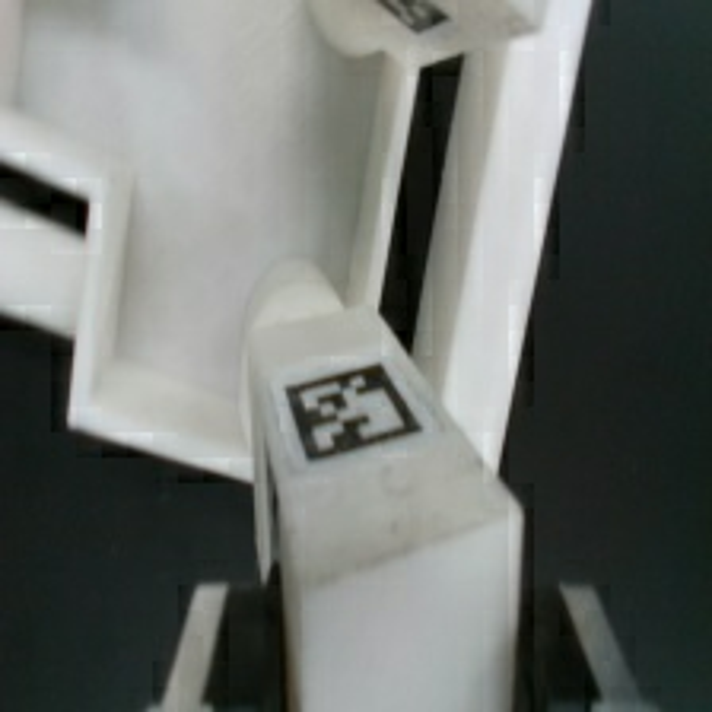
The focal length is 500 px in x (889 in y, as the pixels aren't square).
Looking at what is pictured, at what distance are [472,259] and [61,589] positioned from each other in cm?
13.4

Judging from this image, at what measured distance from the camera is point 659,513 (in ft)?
0.64

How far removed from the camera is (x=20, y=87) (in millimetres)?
132

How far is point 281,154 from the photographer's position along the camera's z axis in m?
0.15

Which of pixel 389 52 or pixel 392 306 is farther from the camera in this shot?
pixel 392 306

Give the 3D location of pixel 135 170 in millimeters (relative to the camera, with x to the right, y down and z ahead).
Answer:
(-63, -28, 141)

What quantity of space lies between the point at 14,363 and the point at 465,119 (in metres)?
0.13

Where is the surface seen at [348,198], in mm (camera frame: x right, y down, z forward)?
(-4, -26, 153)

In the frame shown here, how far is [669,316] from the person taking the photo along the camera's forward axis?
0.18 meters

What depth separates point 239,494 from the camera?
6.32 inches

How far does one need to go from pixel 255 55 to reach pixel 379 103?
0.04 m

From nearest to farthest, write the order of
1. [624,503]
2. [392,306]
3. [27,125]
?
[27,125] < [392,306] < [624,503]

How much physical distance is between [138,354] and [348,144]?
71mm

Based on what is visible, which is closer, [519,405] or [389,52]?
[389,52]

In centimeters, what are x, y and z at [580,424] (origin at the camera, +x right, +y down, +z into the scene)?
(7.9, 1.5, 18.2)

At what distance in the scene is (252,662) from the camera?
0.232 ft

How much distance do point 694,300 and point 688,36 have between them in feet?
0.17

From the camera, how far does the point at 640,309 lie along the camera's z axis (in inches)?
7.09

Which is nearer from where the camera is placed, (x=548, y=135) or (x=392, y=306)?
(x=548, y=135)

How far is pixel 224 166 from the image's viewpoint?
0.14 metres

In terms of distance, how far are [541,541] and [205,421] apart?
0.402ft

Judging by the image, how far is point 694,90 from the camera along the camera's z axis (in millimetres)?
172

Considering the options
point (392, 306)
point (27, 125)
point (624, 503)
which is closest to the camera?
point (27, 125)
